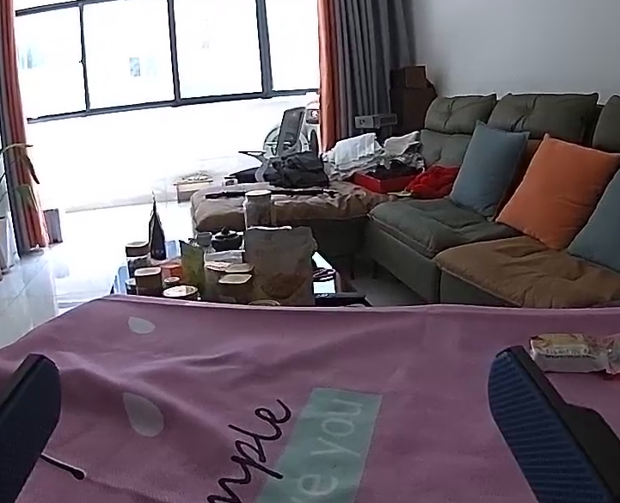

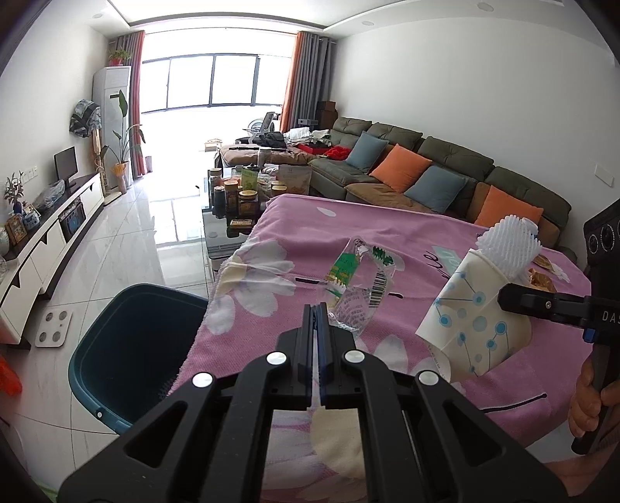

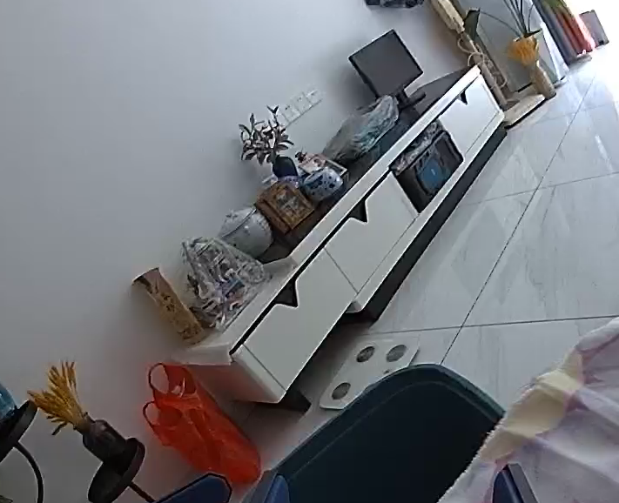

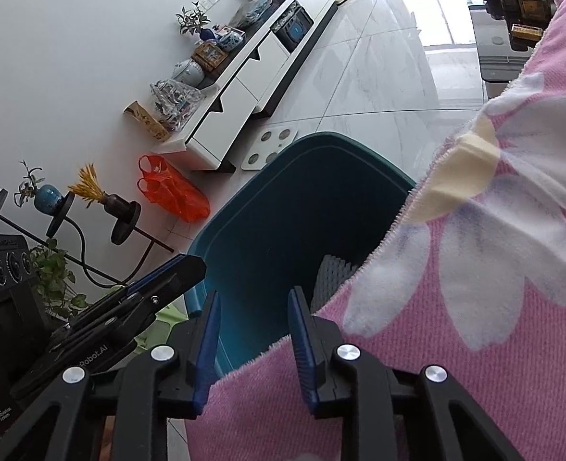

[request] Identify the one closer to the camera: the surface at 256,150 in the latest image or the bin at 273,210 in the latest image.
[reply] The bin at 273,210 in the latest image
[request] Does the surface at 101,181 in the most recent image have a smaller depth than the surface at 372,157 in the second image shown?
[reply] Yes
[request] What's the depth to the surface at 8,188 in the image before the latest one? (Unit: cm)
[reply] 162 centimetres
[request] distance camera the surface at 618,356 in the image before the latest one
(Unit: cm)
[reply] 19 centimetres
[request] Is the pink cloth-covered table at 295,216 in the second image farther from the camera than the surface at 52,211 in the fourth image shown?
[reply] No
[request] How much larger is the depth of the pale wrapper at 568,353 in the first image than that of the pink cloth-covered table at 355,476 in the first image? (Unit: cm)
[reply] 8 centimetres
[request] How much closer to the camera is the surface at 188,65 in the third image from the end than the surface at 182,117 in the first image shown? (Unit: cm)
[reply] 186 centimetres
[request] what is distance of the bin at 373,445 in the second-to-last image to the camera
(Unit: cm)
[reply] 37 centimetres
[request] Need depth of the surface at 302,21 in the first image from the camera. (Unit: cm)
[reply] 490 centimetres
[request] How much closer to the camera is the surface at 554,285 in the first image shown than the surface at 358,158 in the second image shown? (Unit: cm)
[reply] 86 centimetres
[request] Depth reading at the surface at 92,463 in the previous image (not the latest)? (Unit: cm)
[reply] 155 centimetres
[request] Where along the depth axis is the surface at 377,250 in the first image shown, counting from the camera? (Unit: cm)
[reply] 242 centimetres
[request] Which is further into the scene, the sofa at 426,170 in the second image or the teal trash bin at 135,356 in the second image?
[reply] The sofa
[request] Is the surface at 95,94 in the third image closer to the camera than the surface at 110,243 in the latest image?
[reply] No
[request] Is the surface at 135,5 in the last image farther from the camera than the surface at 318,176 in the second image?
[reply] No
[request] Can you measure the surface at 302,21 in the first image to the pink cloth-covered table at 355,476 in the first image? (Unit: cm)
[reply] 521 centimetres
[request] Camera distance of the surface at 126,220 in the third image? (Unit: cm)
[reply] 184 centimetres
